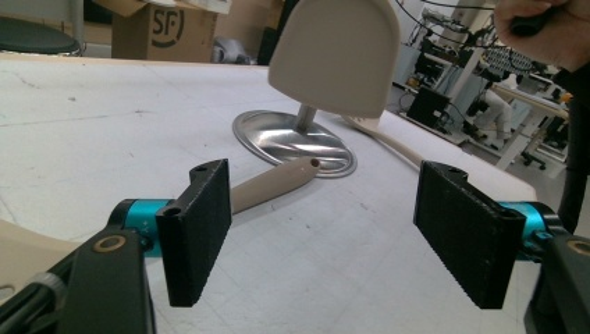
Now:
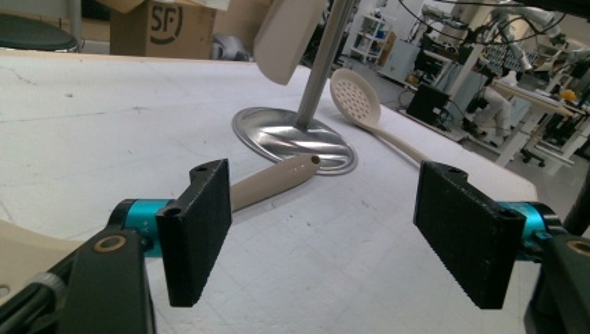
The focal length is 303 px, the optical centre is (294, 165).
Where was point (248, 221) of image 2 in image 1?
[248, 224]
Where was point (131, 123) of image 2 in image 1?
[133, 126]
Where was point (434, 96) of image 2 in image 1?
[435, 99]
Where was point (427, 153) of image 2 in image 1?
[427, 156]
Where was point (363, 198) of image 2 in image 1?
[363, 200]
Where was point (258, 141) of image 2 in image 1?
[258, 144]
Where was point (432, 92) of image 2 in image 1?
[432, 95]
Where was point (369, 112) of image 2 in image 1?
[369, 115]
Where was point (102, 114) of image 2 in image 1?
[104, 117]
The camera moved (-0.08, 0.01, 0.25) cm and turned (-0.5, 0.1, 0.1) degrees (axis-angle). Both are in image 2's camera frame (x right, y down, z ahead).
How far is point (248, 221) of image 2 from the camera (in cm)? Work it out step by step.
In image 1: (248, 224)
Lens distortion: small
Corrected for the turn = (248, 224) rotated by (0.5, -0.1, -0.1) degrees = (248, 221)
Shift in x = 248 - 248 = 0 px, too small to triangulate
Depth by eye ~ 20.6 cm
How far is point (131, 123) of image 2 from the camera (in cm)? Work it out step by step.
In image 1: (133, 126)
Lens distortion: small
Corrected for the turn = (133, 126) rotated by (0.5, -0.1, -0.1) degrees = (132, 124)
Shift in x = 132 - 131 = 1 px, too small to triangulate
Depth by eye ~ 26.3 cm
